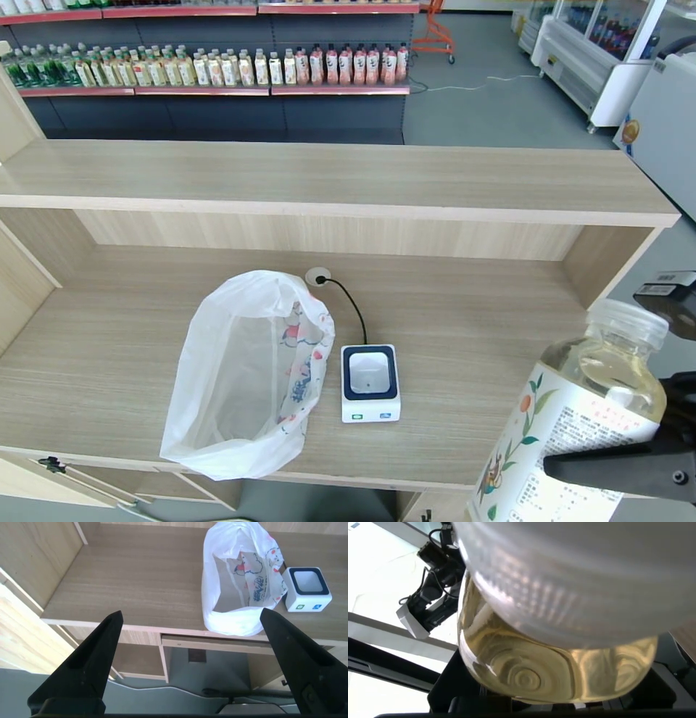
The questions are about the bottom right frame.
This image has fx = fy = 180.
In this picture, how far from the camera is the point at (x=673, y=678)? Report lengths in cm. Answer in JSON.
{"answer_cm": 83.8}

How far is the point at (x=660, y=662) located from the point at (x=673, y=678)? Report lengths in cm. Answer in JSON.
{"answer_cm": 10.8}

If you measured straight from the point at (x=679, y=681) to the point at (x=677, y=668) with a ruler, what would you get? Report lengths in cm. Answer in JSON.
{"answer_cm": 6.5}

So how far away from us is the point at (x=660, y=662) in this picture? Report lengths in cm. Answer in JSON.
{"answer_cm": 93.1}

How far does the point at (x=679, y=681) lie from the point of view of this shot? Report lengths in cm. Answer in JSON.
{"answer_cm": 82.5}

